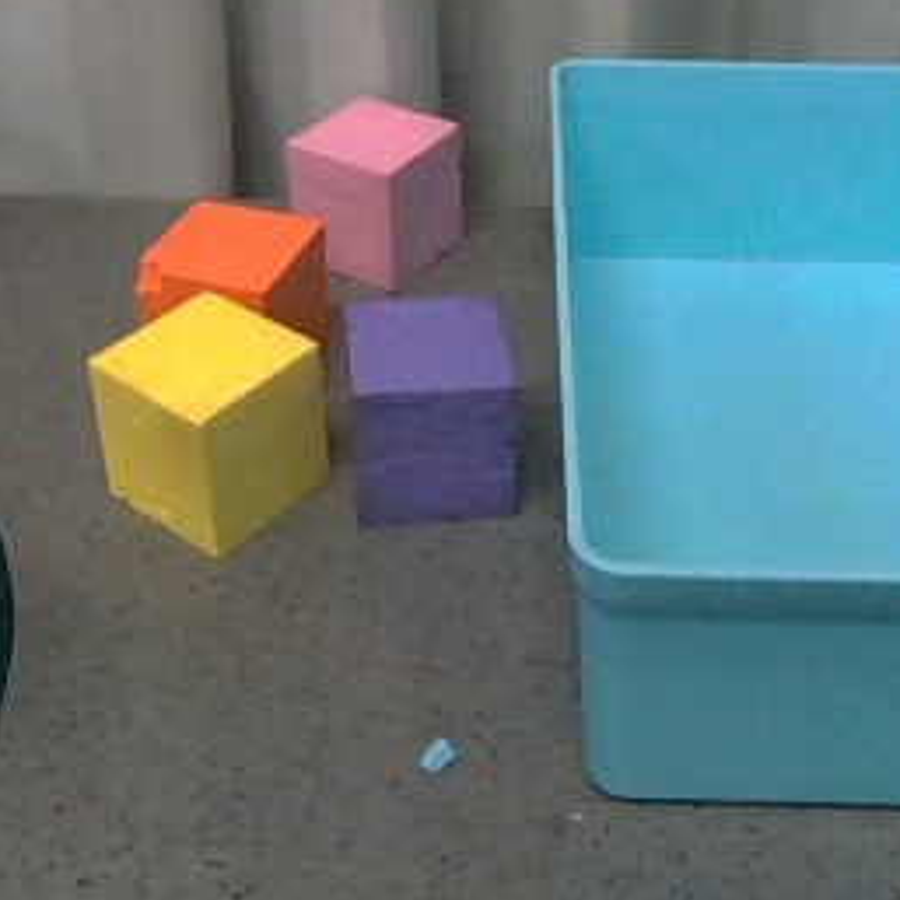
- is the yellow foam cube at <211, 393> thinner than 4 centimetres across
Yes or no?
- No
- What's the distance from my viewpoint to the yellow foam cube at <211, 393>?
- 48 centimetres
